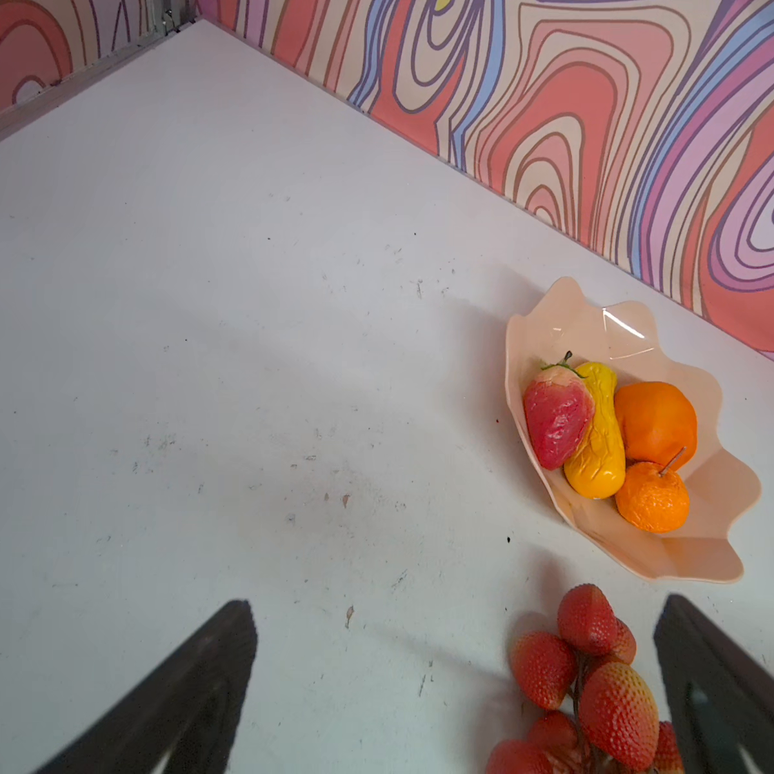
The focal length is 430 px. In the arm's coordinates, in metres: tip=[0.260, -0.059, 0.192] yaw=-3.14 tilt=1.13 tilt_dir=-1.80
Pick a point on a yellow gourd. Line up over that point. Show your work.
Yellow gourd: at (597, 463)
Going straight down, the gripper lands at: (288, 676)
Error right in the picture ≈ 0.199 m
Error up in the picture ≈ 0.132 m
Picture right, in the arm's axes = (cos(yaw), sin(yaw)) = (cos(-3.14), sin(-3.14)) = (-1.000, -0.002)
Picture up, in the arm's axes = (-sin(yaw), cos(yaw)) = (0.002, -1.000)
Move = error right * picture right + error up * picture up = 0.199 * (-1.000, -0.002) + 0.132 * (0.002, -1.000) = (-0.199, -0.132) m
Target = tip + move = (0.260, -0.059) + (-0.199, -0.132) = (0.061, -0.191) m
Distance to move = sqrt((-0.199)^2 + (-0.132)^2) = 0.239 m
Lined up before the move (within 0.02 m)? 0.239 >= 0.02, so no
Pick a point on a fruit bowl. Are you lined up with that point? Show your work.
Fruit bowl: at (610, 334)
Going straight down, the gripper lands at: (288, 676)
Error right in the picture ≈ 0.245 m
Error up in the picture ≈ 0.268 m
Picture right, in the arm's axes = (cos(yaw), sin(yaw)) = (cos(-3.14), sin(-3.14)) = (-1.000, -0.002)
Picture up, in the arm's axes = (-sin(yaw), cos(yaw)) = (0.002, -1.000)
Move = error right * picture right + error up * picture up = 0.245 * (-1.000, -0.002) + 0.268 * (0.002, -1.000) = (-0.244, -0.268) m
Target = tip + move = (0.260, -0.059) + (-0.244, -0.268) = (0.016, -0.327) m
Distance to move = sqrt((-0.244)^2 + (-0.268)^2) = 0.362 m
Lined up (within 0.02 m)? 0.362 >= 0.02, so no
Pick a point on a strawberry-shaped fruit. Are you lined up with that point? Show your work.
Strawberry-shaped fruit: at (558, 404)
Going straight down, the gripper lands at: (288, 676)
Error right in the picture ≈ 0.153 m
Error up in the picture ≈ 0.161 m
Picture right, in the arm's axes = (cos(yaw), sin(yaw)) = (cos(-3.14), sin(-3.14)) = (-1.000, -0.002)
Picture up, in the arm's axes = (-sin(yaw), cos(yaw)) = (0.002, -1.000)
Move = error right * picture right + error up * picture up = 0.153 * (-1.000, -0.002) + 0.161 * (0.002, -1.000) = (-0.153, -0.161) m
Target = tip + move = (0.260, -0.059) + (-0.153, -0.161) = (0.107, -0.220) m
Distance to move = sqrt((-0.153)^2 + (-0.161)^2) = 0.222 m
Lined up (within 0.02 m)? 0.222 >= 0.02, so no
